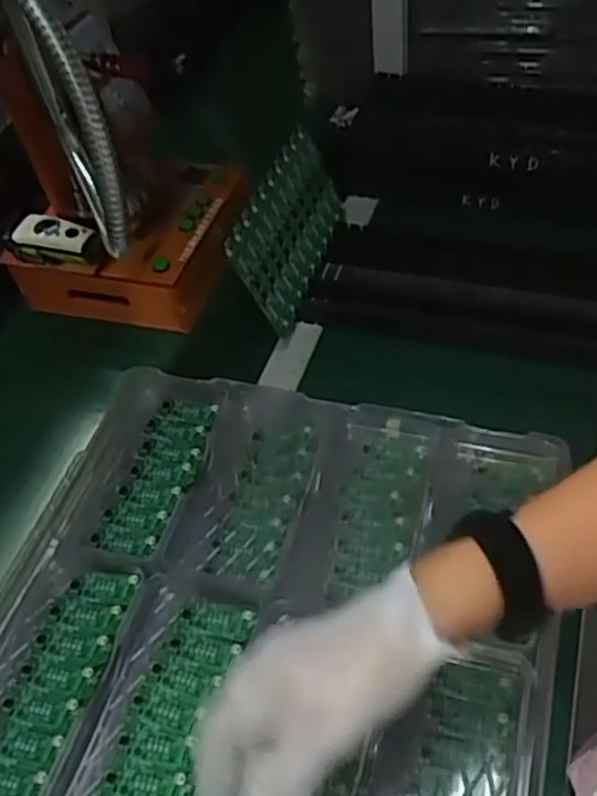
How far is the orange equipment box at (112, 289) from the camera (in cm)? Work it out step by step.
Edges: (20, 291), (248, 181)
Actual span ~ 29.8 cm
Span in pixels = sqrt((248 - 20)**2 + (291 - 181)**2) = 253 px
Focal length ~ 720 px
Depth = focal length * actual span / span in pixels = 720 * 29.8 / 253 = 84.8 cm
